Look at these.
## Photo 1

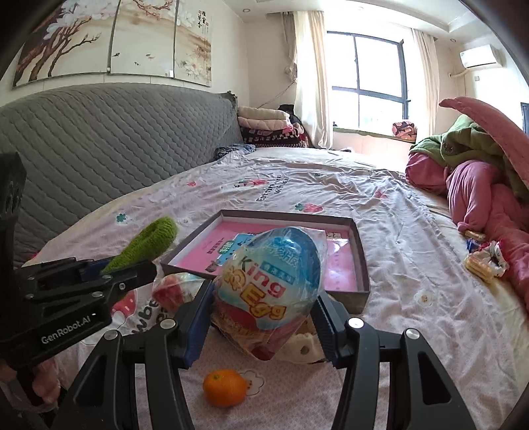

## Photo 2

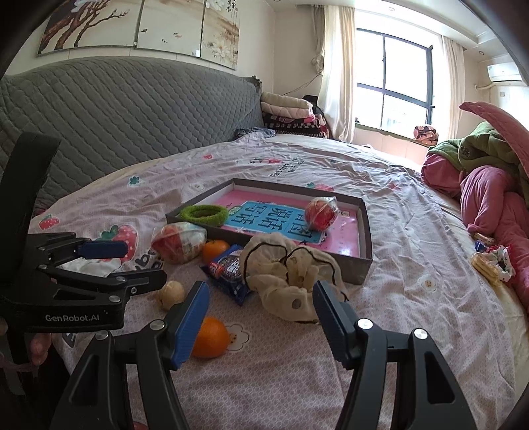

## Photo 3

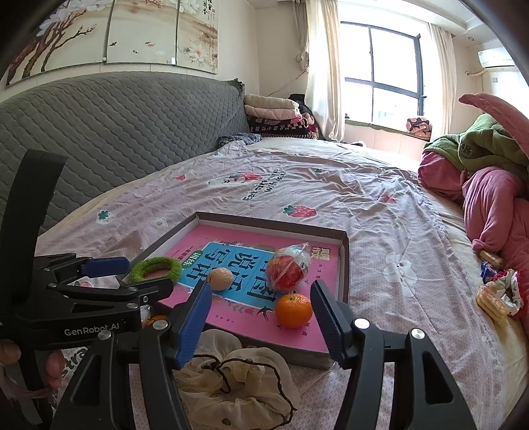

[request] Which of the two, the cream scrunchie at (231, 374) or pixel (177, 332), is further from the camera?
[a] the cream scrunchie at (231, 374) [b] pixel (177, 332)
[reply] a
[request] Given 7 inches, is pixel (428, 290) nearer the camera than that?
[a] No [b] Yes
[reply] a
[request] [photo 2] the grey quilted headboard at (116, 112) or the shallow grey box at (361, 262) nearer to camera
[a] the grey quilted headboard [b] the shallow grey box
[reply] b
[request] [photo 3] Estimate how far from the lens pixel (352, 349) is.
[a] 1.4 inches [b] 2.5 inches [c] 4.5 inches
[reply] b
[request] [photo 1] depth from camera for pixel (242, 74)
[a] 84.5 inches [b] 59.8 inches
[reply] a
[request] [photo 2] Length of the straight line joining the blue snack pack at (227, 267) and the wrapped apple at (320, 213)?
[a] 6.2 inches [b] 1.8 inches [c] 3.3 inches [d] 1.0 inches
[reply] a
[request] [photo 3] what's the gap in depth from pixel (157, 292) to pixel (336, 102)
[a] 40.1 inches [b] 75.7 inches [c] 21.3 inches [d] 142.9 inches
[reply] b
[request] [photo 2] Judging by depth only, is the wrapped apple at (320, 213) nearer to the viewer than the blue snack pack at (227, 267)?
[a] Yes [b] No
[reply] b
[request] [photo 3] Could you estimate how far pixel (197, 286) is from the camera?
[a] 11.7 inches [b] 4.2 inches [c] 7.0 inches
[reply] b
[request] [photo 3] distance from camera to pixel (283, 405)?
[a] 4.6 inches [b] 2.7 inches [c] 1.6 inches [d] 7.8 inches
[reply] a
